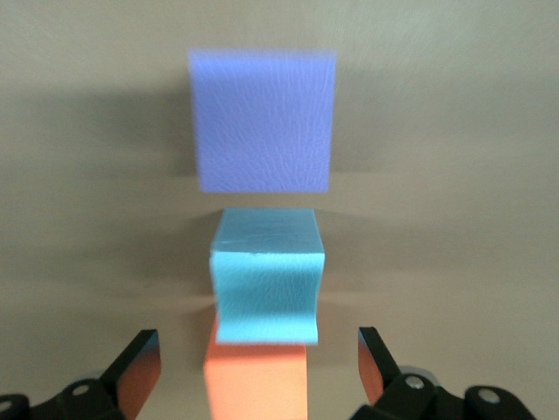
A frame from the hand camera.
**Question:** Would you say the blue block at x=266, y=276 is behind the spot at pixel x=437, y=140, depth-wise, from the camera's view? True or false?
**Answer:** false

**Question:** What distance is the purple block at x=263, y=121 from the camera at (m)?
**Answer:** 0.144 meters

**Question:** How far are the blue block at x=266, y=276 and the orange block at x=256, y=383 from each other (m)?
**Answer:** 0.083 meters

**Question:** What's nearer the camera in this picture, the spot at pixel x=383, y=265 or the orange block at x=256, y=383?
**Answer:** the orange block at x=256, y=383

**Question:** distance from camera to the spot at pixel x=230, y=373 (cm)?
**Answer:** 20.4 centimeters

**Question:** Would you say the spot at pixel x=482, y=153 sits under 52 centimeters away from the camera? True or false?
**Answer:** true

